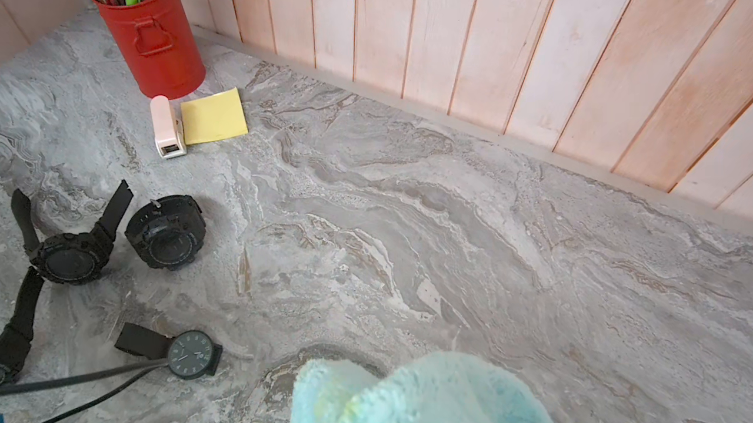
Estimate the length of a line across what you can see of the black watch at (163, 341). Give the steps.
True size ≈ 8.6 cm
Edges: (125, 324), (217, 366)
Size in the image = √((217 - 125)² + (366 - 324)²) = 101 px
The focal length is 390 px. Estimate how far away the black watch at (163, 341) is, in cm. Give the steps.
Depth = focal length × true size / size in the image = 390 × 8.6 / 101 = 33.2 cm
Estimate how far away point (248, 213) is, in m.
0.441
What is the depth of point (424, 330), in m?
0.369
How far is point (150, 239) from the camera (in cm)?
37.2
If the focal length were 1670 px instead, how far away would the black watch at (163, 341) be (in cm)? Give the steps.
Depth = focal length × true size / size in the image = 1670 × 8.6 / 101 = 142.2 cm
